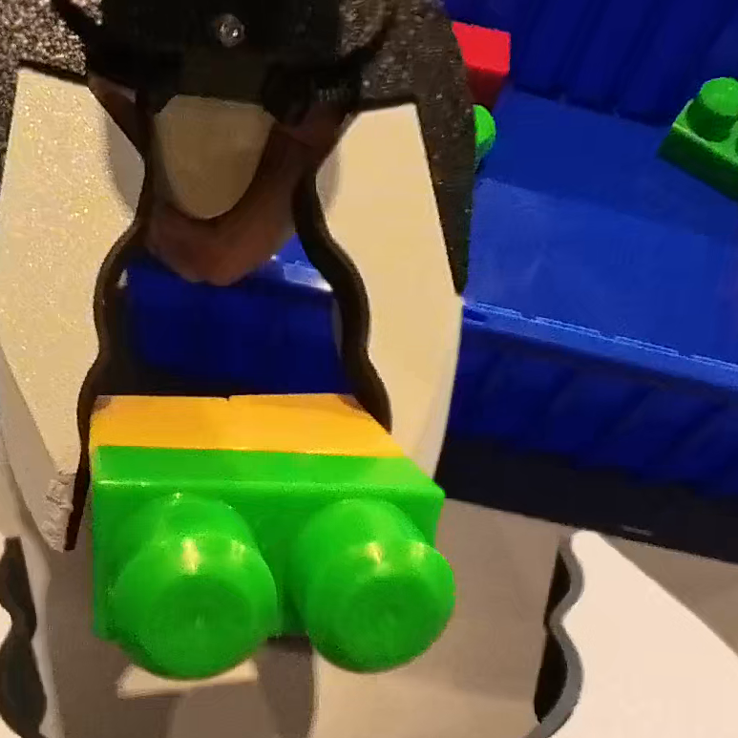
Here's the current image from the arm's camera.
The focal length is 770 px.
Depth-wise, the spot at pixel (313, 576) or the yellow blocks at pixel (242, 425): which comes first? the spot at pixel (313, 576)
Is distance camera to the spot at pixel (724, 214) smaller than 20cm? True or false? false
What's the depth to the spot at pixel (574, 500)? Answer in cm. about 38.6cm
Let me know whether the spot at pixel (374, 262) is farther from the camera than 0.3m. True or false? false
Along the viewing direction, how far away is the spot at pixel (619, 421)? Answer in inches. about 14.0in
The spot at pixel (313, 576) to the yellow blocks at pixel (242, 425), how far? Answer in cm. about 4.7cm
